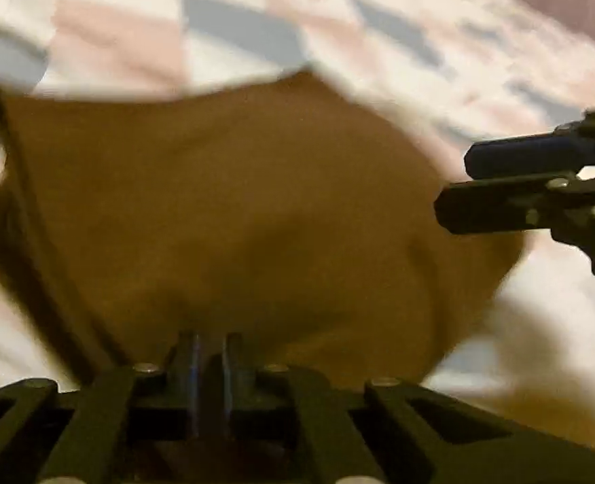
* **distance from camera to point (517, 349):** 24.7 centimeters
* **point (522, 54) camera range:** 76.8 centimeters
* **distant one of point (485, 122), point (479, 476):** point (485, 122)
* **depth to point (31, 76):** 31.5 centimeters
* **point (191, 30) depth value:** 42.1 centimeters
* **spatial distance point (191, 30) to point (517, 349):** 36.8 centimeters
